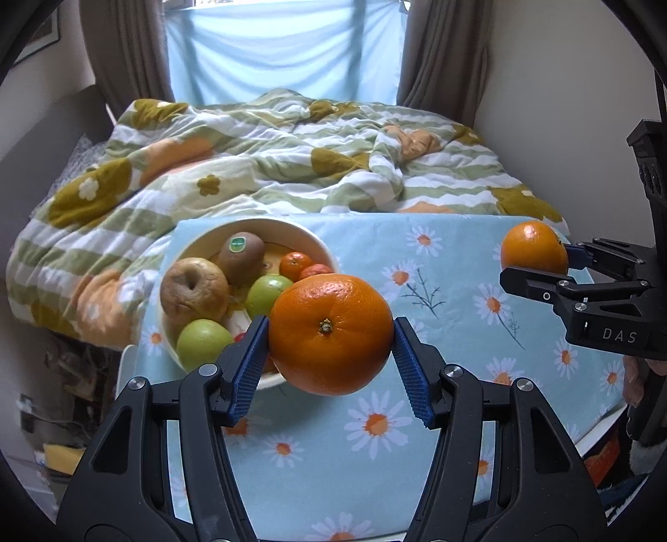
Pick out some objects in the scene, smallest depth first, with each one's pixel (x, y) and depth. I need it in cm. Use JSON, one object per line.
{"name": "green apple", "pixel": [202, 341], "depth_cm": 17.6}
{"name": "green apple", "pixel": [261, 297], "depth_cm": 21.6}
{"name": "small red tomato", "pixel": [315, 269], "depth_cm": 24.2}
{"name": "brown kiwi", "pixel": [240, 258], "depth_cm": 25.9}
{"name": "white bowl", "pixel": [293, 236], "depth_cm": 29.9}

